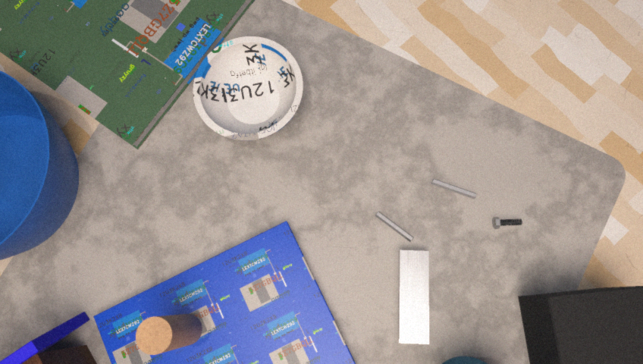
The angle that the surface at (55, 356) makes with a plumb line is 0°.
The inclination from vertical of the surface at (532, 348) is 0°.
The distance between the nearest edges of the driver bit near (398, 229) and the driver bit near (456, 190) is 41 mm.
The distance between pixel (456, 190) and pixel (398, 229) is 53 mm.
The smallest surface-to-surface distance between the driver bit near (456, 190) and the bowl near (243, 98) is 115 mm.
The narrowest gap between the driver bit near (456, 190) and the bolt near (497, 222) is 19 mm.
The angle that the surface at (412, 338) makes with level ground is 0°.
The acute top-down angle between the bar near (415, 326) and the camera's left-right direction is 88°.
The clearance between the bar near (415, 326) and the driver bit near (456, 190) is 50 mm.
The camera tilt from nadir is 13°.
